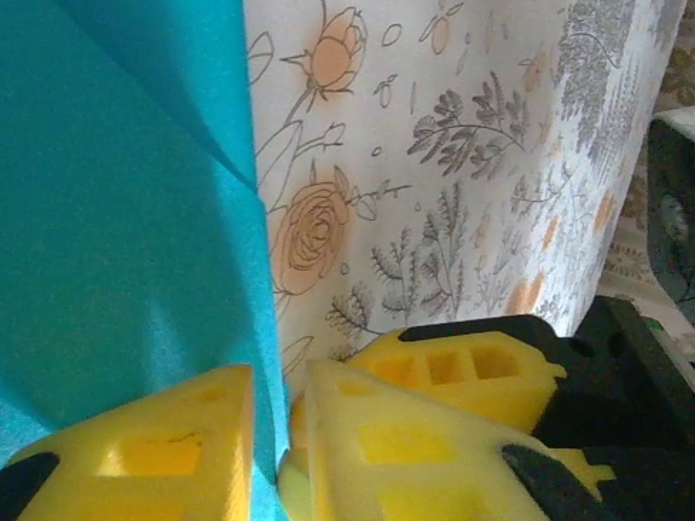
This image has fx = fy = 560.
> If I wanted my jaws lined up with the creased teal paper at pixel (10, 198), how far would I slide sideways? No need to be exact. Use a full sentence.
Seen from the wrist camera, the creased teal paper at pixel (10, 198) is offset from the fingertips by 0.03 m left.
